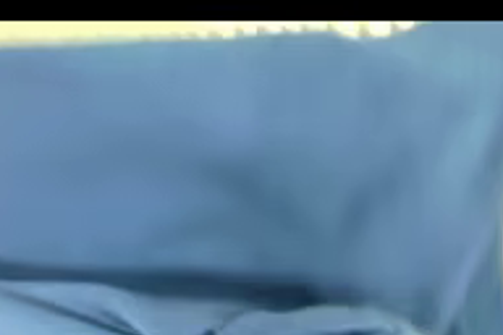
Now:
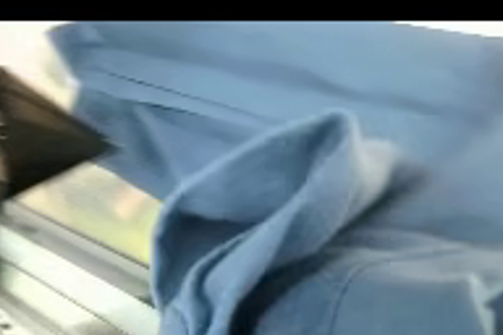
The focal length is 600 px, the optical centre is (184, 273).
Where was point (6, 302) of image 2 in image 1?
out of view
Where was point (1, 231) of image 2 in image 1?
out of view
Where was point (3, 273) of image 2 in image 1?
out of view
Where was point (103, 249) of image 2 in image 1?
out of view
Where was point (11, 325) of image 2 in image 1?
out of view
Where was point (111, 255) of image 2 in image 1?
out of view
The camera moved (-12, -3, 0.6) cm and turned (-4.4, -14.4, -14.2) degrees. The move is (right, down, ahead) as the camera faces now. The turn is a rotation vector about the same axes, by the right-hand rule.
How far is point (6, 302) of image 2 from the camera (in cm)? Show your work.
Match in image 1: out of view, so can't triangulate
Estimated depth ≈ 72.7 cm
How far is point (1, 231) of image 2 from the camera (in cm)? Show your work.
Match in image 1: out of view, so can't triangulate
Estimated depth ≈ 70.9 cm
